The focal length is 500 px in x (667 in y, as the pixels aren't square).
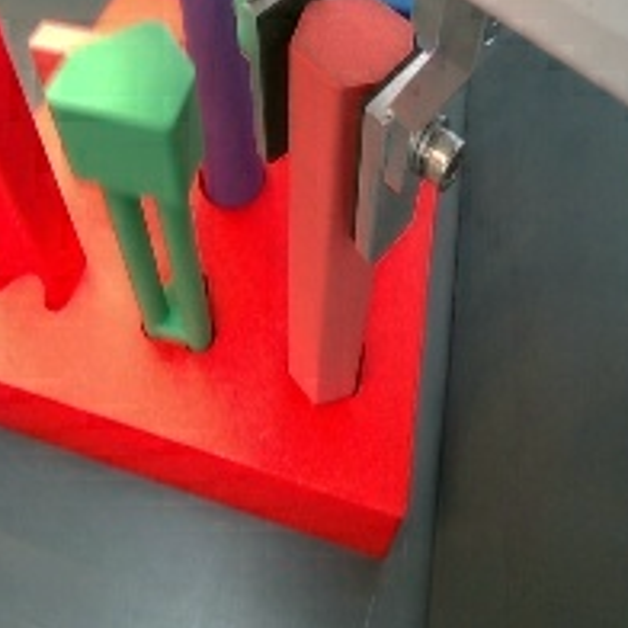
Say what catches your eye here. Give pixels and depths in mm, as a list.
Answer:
- slim salmon-red hexagonal rod (338, 187): 143 mm
- flat red board (232, 437): 205 mm

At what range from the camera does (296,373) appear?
20.8cm

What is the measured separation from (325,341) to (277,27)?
0.293ft

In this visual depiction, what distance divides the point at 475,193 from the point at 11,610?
0.294m

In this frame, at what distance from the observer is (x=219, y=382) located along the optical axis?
0.703 feet

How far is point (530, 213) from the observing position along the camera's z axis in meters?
0.269

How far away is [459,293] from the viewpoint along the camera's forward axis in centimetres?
28.5

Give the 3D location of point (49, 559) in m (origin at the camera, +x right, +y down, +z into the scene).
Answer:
(-0.120, 0.083, 0.229)

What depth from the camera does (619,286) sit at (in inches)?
8.37

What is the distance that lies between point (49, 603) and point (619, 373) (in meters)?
0.250

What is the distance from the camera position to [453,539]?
22.2cm

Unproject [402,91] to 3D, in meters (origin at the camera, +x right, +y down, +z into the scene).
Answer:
(0.021, -0.040, 0.119)

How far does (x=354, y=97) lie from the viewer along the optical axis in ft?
0.409

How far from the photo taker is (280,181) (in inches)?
10.43

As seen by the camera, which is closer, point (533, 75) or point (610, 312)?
point (610, 312)

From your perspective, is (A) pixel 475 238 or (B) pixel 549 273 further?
(A) pixel 475 238

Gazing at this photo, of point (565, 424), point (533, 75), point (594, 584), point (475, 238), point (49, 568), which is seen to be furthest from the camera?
point (533, 75)

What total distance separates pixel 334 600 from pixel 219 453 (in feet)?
0.248
